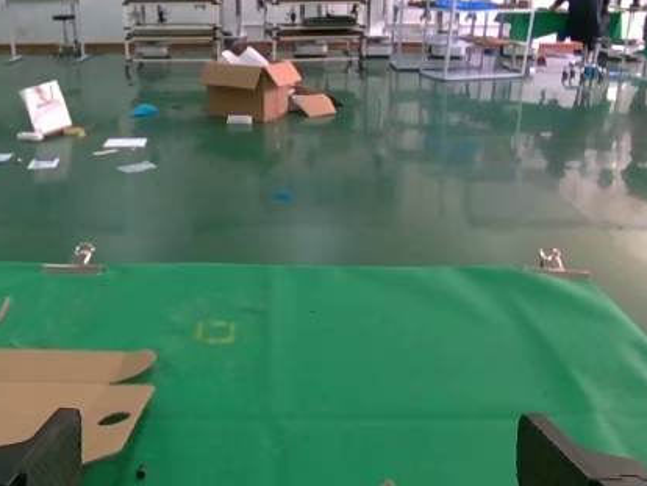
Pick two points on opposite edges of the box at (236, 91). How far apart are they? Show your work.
Actual span ≈ 57.0 cm
Opposite edges: (208, 91), (288, 91)
Span in the image = 288 - 208 = 80 px
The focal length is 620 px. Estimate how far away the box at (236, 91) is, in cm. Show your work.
Depth = focal length · actual span / span in the image = 620 · 57.0 / 80 = 441.8 cm
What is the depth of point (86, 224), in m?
2.892
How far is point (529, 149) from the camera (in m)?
4.297
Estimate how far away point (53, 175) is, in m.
3.478
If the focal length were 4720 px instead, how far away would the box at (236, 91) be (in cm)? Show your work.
Depth = focal length · actual span / span in the image = 4720 · 57.0 / 80 = 3363.0 cm
